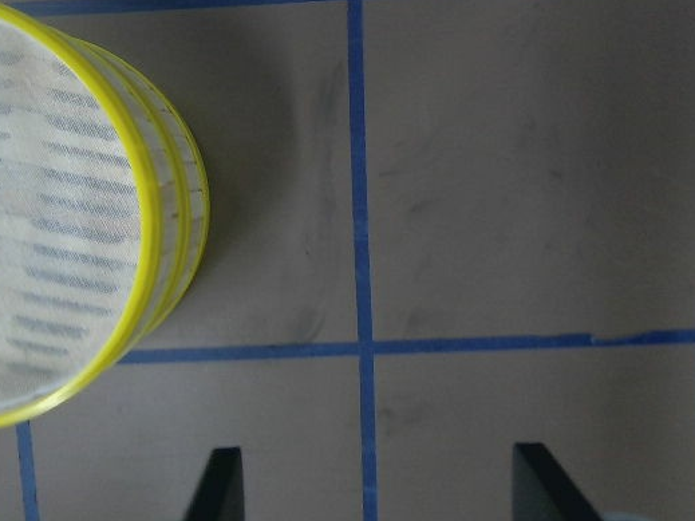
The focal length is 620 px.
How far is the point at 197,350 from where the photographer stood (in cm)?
42.6

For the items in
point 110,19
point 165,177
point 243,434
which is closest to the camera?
point 165,177

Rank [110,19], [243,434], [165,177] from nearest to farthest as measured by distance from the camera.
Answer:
[165,177] < [110,19] < [243,434]

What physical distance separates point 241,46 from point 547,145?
20.9 cm

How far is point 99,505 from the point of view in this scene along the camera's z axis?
1.457 feet

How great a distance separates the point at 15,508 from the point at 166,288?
237 millimetres

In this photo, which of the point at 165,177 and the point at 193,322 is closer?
the point at 165,177

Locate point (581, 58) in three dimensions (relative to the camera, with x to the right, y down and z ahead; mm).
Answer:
(151, -130, 397)

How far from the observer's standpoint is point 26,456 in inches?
17.27

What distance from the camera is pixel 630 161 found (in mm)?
407

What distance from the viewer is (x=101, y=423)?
1.426ft

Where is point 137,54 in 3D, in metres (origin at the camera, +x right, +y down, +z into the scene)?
(-0.137, -0.135, 0.397)

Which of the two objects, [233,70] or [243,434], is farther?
[243,434]

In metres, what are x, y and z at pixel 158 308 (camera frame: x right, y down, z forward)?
(-0.107, 0.027, 0.350)

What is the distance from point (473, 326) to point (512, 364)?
38 mm

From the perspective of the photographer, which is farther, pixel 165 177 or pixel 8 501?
pixel 8 501

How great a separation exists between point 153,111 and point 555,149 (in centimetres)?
25.2

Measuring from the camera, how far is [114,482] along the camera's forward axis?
44.1 cm

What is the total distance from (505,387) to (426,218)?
12.9cm

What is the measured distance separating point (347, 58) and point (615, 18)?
17.3 centimetres

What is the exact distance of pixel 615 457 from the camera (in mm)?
437

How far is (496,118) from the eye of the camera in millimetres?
403

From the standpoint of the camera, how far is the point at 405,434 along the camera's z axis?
43.5 centimetres
